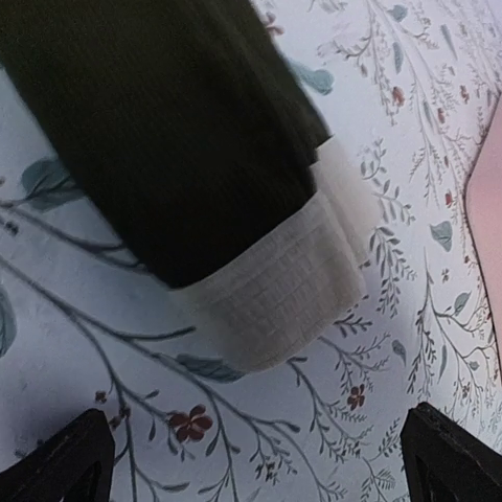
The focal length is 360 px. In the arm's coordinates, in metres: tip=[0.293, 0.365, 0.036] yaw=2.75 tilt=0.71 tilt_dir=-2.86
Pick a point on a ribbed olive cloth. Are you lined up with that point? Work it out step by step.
Ribbed olive cloth: at (169, 105)
Spot straight below the gripper: (212, 398)
Offset right in the image ≈ -0.022 m
Offset up in the image ≈ 0.087 m
Image right, in the arm's axes = (cos(yaw), sin(yaw)) = (cos(2.75), sin(2.75)) = (-0.924, 0.382)
Image up, in the arm's axes = (-sin(yaw), cos(yaw)) = (-0.382, -0.924)
Move = offset right * image right + offset up * image up = -0.022 * (-0.924, 0.382) + 0.087 * (-0.382, -0.924) = (-0.013, -0.089) m
Target = tip + move = (0.293, 0.365) + (-0.013, -0.089) = (0.280, 0.276) m
Length of the move = sqrt((-0.013)^2 + (-0.089)^2) = 0.090 m
Lined up (within 0.02 m)? 0.090 >= 0.02, so no
